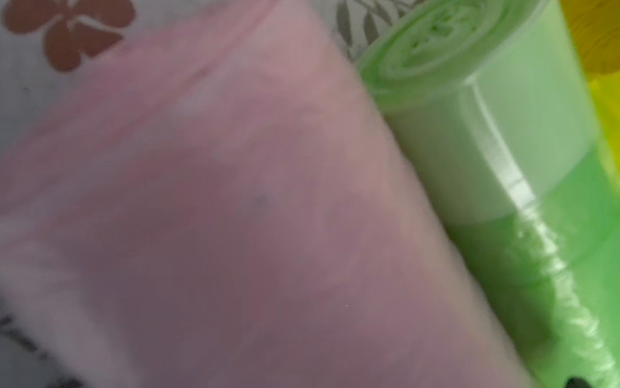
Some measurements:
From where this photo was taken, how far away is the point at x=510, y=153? The depth is 0.073 m.
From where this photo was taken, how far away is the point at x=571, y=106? The depth is 0.075 m.
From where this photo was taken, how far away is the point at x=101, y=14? The depth is 0.082 m.
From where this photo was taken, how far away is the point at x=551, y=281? The depth is 0.084 m.
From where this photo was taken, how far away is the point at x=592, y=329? The depth is 0.090 m.
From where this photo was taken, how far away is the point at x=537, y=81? The depth is 0.070 m.
